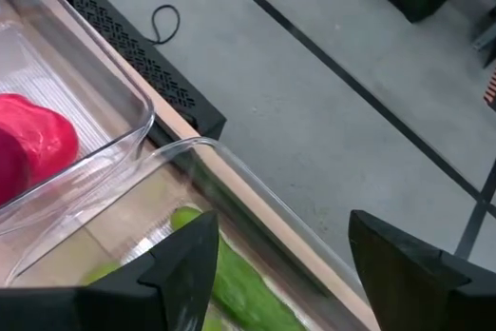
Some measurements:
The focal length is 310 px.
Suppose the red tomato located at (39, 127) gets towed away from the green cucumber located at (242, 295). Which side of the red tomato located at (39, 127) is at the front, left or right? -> left
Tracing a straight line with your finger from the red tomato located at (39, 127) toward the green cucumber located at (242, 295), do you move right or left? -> right
